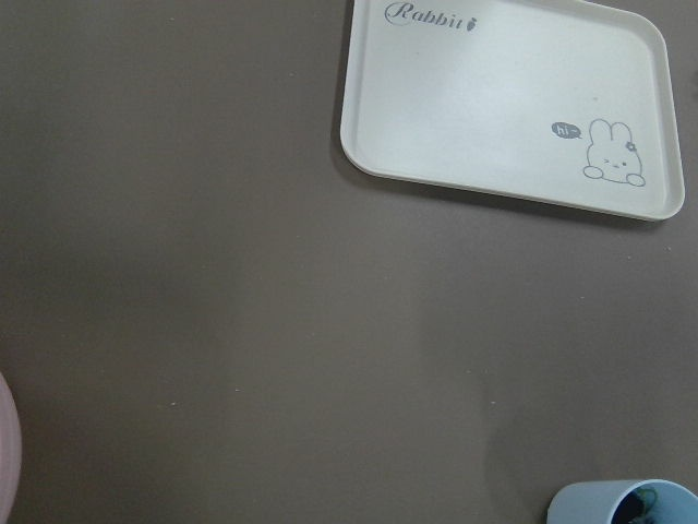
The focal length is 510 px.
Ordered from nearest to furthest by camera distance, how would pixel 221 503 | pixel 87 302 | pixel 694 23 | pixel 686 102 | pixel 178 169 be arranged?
pixel 221 503, pixel 87 302, pixel 178 169, pixel 686 102, pixel 694 23

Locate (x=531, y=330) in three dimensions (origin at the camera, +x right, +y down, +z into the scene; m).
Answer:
(0.143, 0.051, 0.397)

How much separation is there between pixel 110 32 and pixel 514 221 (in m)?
0.37

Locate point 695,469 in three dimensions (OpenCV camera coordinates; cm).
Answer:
(26.4, 15.6, 38.4)

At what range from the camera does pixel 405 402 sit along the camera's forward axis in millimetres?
366

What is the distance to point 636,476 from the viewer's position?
1.234 ft

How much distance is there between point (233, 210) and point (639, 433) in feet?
1.16

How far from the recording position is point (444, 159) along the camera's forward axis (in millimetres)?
427

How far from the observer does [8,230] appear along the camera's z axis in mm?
357

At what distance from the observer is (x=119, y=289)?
35.7cm

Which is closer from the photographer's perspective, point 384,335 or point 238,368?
point 238,368

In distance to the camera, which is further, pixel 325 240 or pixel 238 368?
pixel 325 240

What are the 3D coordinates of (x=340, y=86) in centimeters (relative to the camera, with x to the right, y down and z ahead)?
(-0.7, -15.2, 43.4)

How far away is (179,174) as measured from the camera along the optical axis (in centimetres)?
38.9

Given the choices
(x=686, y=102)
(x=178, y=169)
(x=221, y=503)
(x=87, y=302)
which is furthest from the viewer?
(x=686, y=102)

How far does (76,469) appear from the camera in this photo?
1.053 ft

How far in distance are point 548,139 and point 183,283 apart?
332mm

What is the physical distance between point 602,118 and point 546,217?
0.12 m

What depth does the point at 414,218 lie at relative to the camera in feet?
1.34

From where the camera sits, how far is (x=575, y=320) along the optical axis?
406 millimetres

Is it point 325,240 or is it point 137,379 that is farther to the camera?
point 325,240

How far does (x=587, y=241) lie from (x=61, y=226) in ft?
1.35

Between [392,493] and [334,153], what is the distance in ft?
0.85
